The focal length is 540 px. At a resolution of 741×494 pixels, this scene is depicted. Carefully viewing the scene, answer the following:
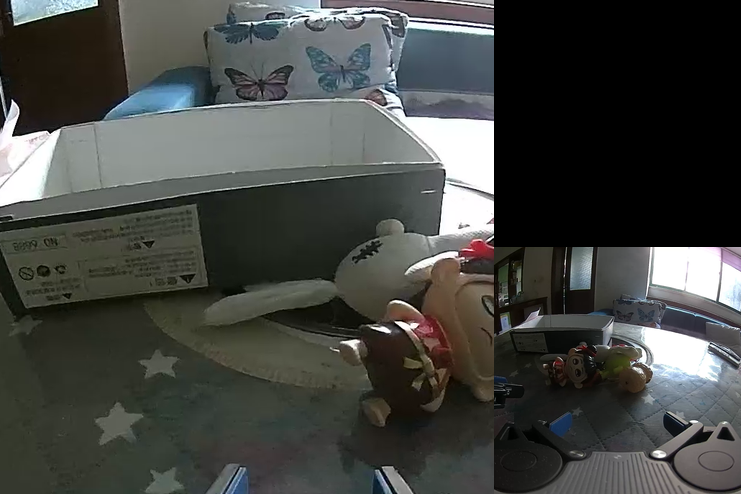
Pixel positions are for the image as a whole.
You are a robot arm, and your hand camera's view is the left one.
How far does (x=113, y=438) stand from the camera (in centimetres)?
22.2

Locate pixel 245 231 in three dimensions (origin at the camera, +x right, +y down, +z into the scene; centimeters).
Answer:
(-0.1, -0.9, 29.6)

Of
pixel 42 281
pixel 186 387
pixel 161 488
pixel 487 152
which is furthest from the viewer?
pixel 487 152

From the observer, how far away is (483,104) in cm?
181.4

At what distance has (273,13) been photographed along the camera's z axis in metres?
1.75

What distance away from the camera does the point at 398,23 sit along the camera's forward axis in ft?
5.41

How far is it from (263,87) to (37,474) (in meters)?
1.59

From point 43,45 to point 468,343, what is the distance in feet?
8.46

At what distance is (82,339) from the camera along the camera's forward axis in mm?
290

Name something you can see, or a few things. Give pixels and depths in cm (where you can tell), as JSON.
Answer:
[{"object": "open dark box", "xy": [307, 218], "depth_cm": 29.6}, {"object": "white plush rabbit", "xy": [401, 265]}, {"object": "big-headed doll", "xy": [480, 326], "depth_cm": 20.0}]

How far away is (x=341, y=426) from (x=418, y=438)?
0.112 feet

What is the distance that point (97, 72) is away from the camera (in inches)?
91.86

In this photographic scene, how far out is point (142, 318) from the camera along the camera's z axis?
302 mm

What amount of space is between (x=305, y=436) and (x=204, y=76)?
5.649 ft

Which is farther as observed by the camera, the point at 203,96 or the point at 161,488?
the point at 203,96

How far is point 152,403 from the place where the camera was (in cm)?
23.9

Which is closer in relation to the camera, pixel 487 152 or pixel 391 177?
pixel 391 177

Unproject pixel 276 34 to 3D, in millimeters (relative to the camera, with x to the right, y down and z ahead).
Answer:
(78, -693, 1641)
